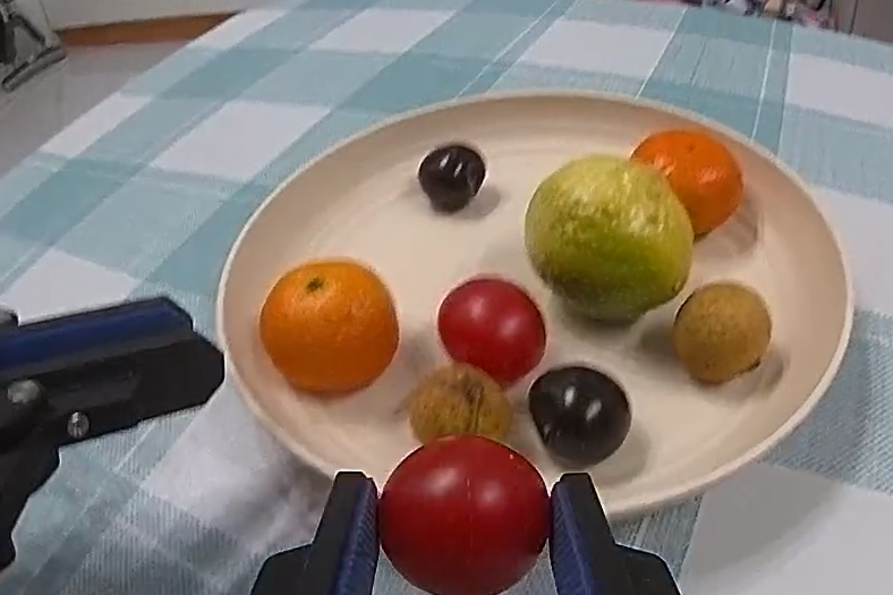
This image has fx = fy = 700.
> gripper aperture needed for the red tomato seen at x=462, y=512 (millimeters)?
29 mm
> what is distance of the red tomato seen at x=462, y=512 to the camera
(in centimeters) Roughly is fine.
11 cm
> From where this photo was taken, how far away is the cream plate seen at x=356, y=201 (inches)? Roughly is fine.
10 in
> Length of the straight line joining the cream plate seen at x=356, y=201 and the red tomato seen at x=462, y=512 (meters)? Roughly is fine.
0.18 m
